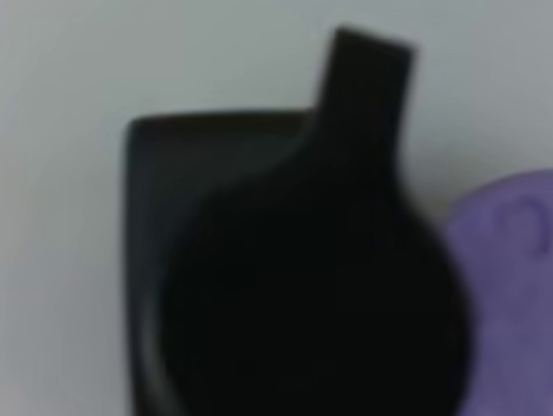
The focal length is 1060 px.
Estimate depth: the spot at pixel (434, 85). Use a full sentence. The image puts the spot at pixel (434, 85) at a depth of 25.4 centimetres.
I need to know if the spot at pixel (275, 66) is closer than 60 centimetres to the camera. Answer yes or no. yes
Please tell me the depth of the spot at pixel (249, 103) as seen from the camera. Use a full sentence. From where the picture was taken, the spot at pixel (249, 103) is about 24.8 centimetres away.
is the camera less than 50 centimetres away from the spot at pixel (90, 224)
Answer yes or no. yes
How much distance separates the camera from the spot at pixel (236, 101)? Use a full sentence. The spot at pixel (236, 101) sits 24.8 centimetres from the camera.
